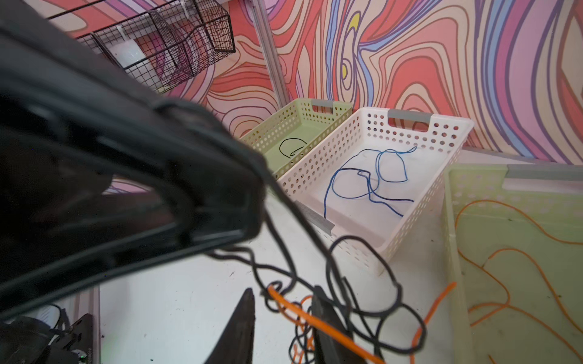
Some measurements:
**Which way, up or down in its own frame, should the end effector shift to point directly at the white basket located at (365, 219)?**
It's down in the gripper's frame.

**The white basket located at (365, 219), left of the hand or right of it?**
Confirmed: right.

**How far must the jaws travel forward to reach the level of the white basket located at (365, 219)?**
Still 0.23 m.

